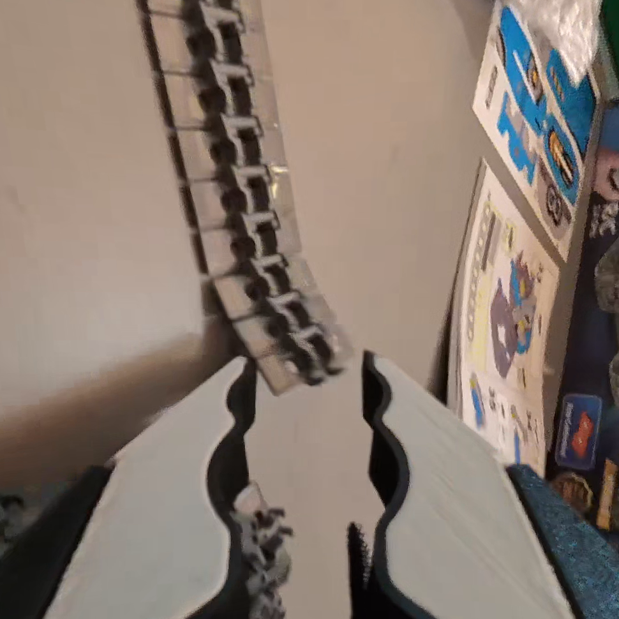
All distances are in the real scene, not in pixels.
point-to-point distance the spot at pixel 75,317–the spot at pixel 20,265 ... 15 mm.
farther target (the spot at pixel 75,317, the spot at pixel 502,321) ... The spot at pixel 502,321.
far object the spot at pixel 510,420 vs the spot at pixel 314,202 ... The spot at pixel 510,420.
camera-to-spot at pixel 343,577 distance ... 191 mm.
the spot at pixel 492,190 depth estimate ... 279 mm.
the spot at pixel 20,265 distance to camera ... 113 mm.
